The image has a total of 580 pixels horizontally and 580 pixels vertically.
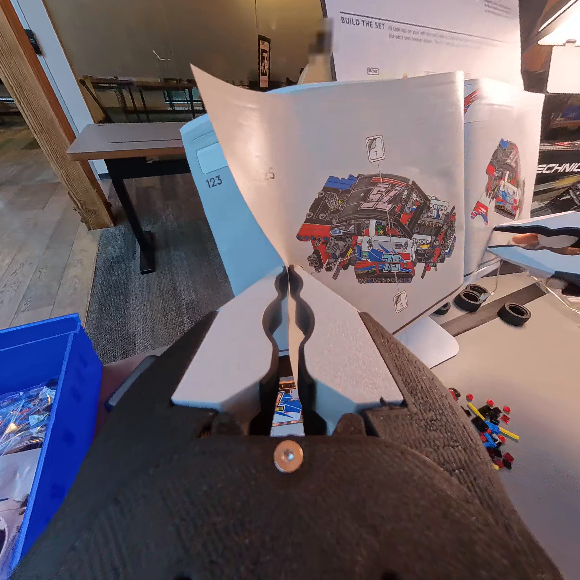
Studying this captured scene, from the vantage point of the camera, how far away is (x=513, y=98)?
261 mm

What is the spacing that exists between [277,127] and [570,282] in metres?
0.345

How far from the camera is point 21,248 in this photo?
68.92 inches

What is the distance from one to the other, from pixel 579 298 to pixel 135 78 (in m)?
3.710

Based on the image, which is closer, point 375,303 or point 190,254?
point 375,303

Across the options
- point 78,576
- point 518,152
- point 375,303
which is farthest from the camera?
point 518,152

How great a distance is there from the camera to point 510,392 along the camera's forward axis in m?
0.357

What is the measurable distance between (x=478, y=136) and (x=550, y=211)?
1.236 feet

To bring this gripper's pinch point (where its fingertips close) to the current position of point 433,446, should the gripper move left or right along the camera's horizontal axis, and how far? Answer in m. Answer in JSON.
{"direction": "right", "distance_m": 0.033}

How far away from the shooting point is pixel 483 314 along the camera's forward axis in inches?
18.67

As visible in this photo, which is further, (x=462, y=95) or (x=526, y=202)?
(x=526, y=202)

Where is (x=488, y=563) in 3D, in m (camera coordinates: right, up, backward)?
(0.031, -0.043, -0.038)

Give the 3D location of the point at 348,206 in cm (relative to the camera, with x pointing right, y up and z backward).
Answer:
(4.1, 5.9, -17.2)

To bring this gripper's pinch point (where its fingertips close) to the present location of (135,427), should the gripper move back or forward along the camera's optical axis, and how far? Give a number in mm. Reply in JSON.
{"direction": "back", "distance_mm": 94}

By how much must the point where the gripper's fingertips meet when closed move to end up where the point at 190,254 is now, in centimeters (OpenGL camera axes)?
(-72.9, 24.3, -163.0)

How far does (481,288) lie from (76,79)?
11.917 ft

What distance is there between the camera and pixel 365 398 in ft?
0.214

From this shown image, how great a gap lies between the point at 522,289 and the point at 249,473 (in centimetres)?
70.9

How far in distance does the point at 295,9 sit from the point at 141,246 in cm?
317.9

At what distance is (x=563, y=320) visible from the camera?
1.532 feet

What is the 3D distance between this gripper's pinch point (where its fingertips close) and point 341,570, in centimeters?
12.9

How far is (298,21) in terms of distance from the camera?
2772mm

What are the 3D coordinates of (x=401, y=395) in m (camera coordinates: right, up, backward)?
(0.030, -0.029, -0.066)

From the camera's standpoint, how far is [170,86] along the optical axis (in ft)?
8.860

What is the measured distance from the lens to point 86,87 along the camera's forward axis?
2461 millimetres

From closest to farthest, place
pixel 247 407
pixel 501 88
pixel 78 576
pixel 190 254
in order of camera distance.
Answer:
1. pixel 78 576
2. pixel 247 407
3. pixel 501 88
4. pixel 190 254

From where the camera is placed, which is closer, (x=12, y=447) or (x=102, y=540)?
(x=102, y=540)
